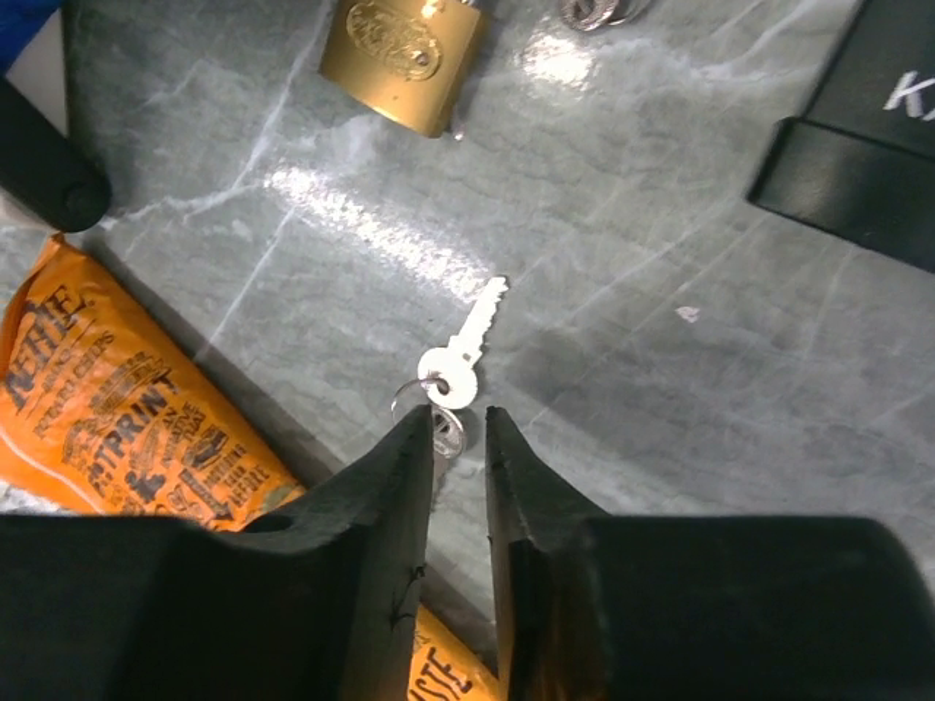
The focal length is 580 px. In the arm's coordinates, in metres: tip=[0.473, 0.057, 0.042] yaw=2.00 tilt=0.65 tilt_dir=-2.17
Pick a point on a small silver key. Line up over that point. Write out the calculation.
Small silver key: pixel (465, 351)
Spot straight below the gripper: (493, 382)
Gap right in the picture: about -0.008 m
Gap up in the picture: about 0.009 m
Picture right, in the arm's axes = (cos(yaw), sin(yaw)) = (cos(2.00), sin(2.00)) = (-0.416, 0.909)
Picture up, in the arm's axes = (-sin(yaw), cos(yaw)) = (-0.909, -0.416)
Move = gap right * picture right + gap up * picture up = -0.008 * (-0.416, 0.909) + 0.009 * (-0.909, -0.416) = (-0.005, -0.011) m
Goal = tip + move = (0.473, 0.057) + (-0.005, -0.011) = (0.468, 0.046) m
Length of the move = sqrt((-0.005)^2 + (-0.011)^2) = 0.012 m
Already lined up (within 0.02 m)? 0.012 < 0.02, so yes
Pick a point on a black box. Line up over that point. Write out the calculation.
Black box: pixel (862, 133)
Spot straight below the gripper: (493, 382)
Gap right in the picture: about 0.079 m
Gap up in the picture: about 0.068 m
Picture right, in the arm's axes = (cos(yaw), sin(yaw)) = (cos(2.00), sin(2.00)) = (-0.416, 0.909)
Picture up, in the arm's axes = (-sin(yaw), cos(yaw)) = (-0.909, -0.416)
Move = gap right * picture right + gap up * picture up = 0.079 * (-0.416, 0.909) + 0.068 * (-0.909, -0.416) = (-0.095, 0.044) m
Goal = tip + move = (0.473, 0.057) + (-0.095, 0.044) = (0.378, 0.101) m
Length of the move = sqrt((-0.095)^2 + 0.044^2) = 0.105 m
Already lined up (within 0.02 m)? 0.105 >= 0.02, so no
